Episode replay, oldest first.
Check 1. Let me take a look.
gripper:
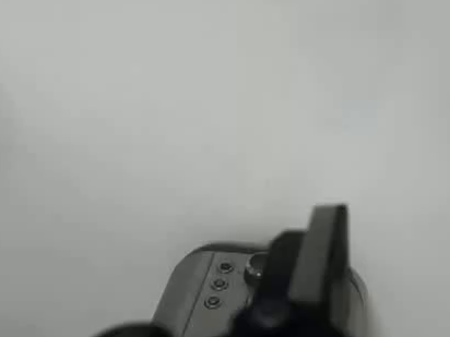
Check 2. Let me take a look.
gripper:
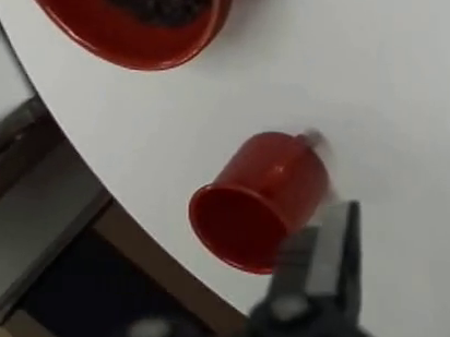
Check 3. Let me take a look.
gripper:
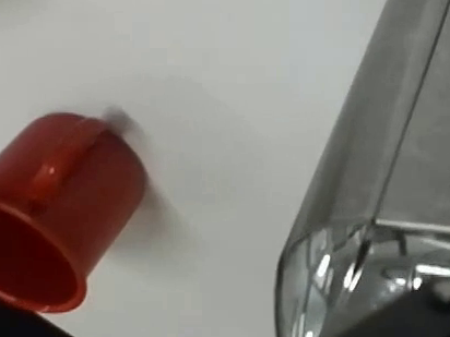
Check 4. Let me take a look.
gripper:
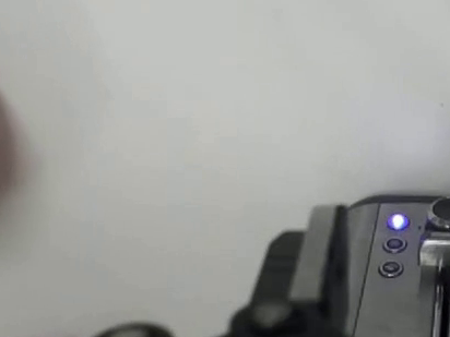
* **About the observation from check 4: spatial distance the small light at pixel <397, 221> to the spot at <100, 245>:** 0.207 m
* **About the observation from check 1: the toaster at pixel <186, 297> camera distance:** 0.610 m
